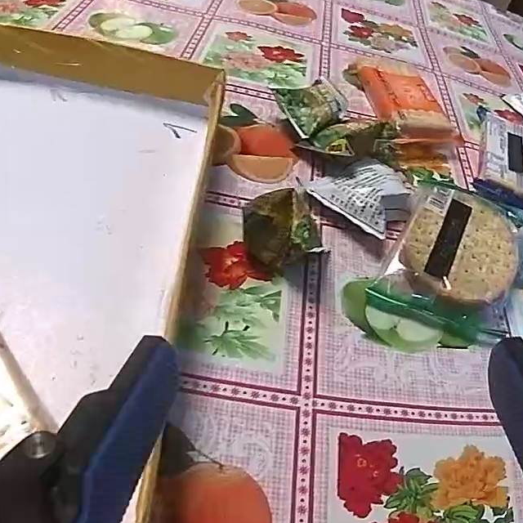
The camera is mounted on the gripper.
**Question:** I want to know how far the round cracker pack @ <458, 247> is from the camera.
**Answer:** About 29.4 cm.

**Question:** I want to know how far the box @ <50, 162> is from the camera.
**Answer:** About 26.9 cm.

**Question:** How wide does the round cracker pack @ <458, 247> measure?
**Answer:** About 7.3 cm.

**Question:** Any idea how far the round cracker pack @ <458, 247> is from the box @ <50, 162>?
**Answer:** About 25.1 cm.

